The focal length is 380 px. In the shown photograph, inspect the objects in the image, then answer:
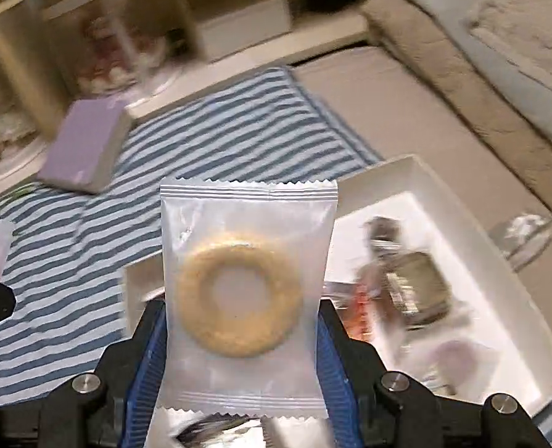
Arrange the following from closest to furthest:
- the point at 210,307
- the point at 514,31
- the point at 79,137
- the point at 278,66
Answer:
1. the point at 210,307
2. the point at 514,31
3. the point at 79,137
4. the point at 278,66

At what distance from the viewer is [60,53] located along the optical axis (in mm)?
521

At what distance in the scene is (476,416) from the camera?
0.068 meters

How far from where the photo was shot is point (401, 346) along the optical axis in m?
0.290

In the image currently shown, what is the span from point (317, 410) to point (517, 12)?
0.519 meters

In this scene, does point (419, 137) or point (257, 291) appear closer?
point (257, 291)

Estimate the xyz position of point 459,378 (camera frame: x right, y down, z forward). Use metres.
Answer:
(0.151, 0.124, 0.264)

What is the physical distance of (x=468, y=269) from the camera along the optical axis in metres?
0.323

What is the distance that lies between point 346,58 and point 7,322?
636 millimetres

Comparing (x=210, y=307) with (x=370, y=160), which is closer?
(x=210, y=307)

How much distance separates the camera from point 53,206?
1.480 ft

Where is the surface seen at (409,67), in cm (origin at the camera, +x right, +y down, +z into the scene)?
(22.1, -25.1, 55.6)

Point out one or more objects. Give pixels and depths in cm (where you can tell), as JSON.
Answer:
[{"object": "tan ring biscuit", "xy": [241, 293]}, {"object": "white snack box", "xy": [548, 349], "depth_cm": 23.1}]

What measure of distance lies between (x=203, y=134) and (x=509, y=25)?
0.442 meters

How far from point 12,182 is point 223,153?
1.192 ft

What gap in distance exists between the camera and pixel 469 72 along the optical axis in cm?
42.2

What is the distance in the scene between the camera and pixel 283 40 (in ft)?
2.047

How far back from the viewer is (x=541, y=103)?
345mm
